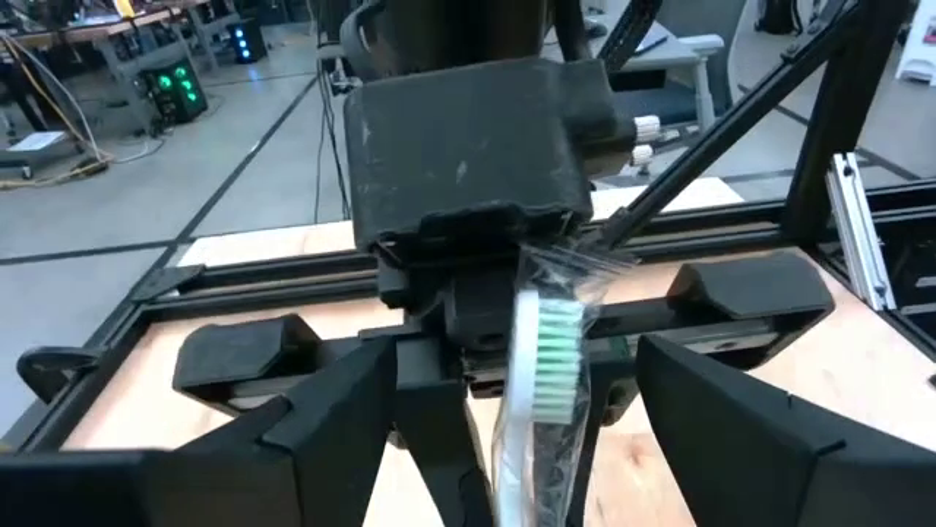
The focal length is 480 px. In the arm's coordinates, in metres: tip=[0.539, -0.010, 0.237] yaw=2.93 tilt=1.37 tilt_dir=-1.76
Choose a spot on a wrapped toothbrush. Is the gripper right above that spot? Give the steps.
Wrapped toothbrush: pixel (544, 384)
Spot straight below the gripper: (515, 351)
Gap right in the image ≈ 0.005 m
Gap up in the image ≈ -0.005 m
Image right, in the arm's axes = (cos(yaw), sin(yaw)) = (cos(2.93), sin(2.93)) = (-0.978, 0.210)
Image up, in the arm's axes = (-sin(yaw), cos(yaw)) = (-0.210, -0.978)
Move = gap right × image right + gap up × image up = 0.005 × (-0.978, 0.210) + (-0.005) × (-0.210, -0.978) = (-0.004, 0.006) m
New position = tip + move = (0.539, -0.010) + (-0.004, 0.006) = (0.535, -0.004) m
Distance to move = √((-0.004)² + 0.006²) = 0.007 m
Lined up (within 0.02 m)? 0.007 < 0.02, so yes
